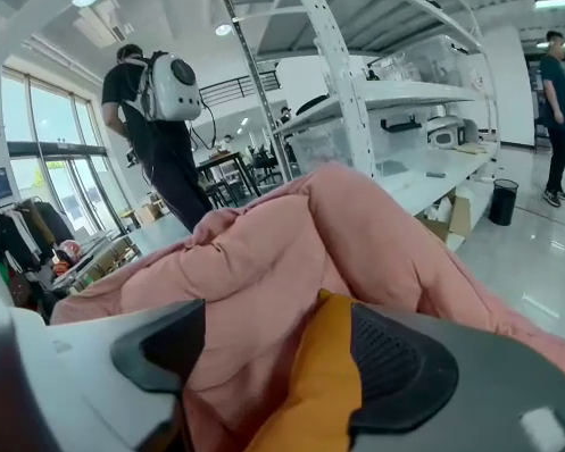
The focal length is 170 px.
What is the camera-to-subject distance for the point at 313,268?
307 millimetres

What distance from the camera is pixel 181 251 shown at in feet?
0.80

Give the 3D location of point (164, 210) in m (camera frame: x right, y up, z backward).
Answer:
(-3.291, 0.405, -4.172)

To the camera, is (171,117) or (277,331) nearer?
(277,331)

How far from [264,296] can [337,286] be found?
0.15 m

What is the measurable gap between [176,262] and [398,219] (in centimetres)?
38.3

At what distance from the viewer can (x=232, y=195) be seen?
254.6 cm

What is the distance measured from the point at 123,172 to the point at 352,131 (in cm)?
600.0

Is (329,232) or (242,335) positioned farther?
(329,232)

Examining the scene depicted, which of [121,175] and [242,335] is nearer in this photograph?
[242,335]

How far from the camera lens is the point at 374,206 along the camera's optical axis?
0.30 metres

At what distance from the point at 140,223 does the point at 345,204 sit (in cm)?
522.2

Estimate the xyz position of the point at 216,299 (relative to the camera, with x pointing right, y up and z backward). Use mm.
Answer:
(-94, -106, -227)

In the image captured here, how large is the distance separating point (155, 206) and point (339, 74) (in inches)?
202.42

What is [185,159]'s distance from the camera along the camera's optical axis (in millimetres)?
1008

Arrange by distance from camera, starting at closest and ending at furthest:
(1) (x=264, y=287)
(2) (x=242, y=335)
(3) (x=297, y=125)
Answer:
(2) (x=242, y=335), (1) (x=264, y=287), (3) (x=297, y=125)

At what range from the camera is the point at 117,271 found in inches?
8.49

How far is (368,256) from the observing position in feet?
0.96

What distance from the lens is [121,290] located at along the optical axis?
0.655 feet

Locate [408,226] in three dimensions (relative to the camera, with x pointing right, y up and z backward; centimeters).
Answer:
(23.7, -0.3, -28.4)

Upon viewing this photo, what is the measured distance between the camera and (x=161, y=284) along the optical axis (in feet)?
0.69

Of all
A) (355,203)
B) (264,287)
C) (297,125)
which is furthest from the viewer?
(297,125)

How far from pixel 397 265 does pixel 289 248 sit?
0.652ft
